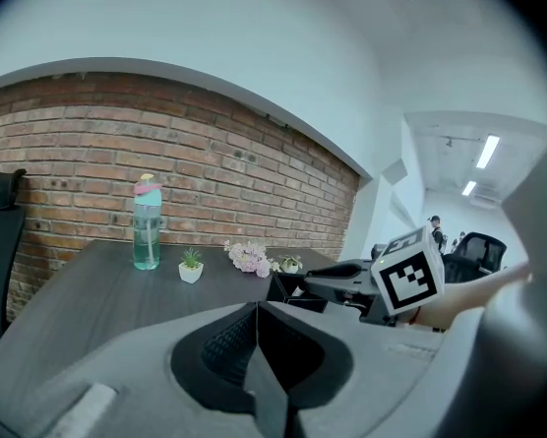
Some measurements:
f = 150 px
extra depth of the spot at 225,296 over the spot at 324,295 - 5.4 inches.
est. distance the spot at 224,105 to the spot at 237,271 - 27.7 inches.
the spot at 290,192 depth (from camera) - 34.0 inches.
the spot at 342,182 depth estimate - 44.9 inches.
the spot at 290,192 to the spot at 342,182 straight line - 21.7 inches.
the spot at 374,234 distance to camera - 49.8 inches.
